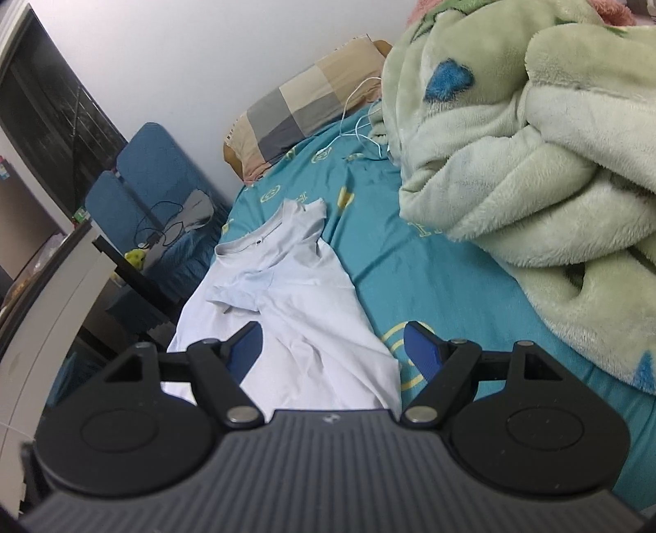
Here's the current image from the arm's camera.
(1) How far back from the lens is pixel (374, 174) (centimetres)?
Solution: Looks like 60.8 centimetres.
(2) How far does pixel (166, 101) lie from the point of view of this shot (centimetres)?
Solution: It's roughly 114.2 centimetres from the lens.
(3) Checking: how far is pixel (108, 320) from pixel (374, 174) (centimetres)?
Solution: Around 170.4 centimetres.
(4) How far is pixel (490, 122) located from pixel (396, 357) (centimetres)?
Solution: Just about 23.9 centimetres.
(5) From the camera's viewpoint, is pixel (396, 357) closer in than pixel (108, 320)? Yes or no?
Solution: Yes.
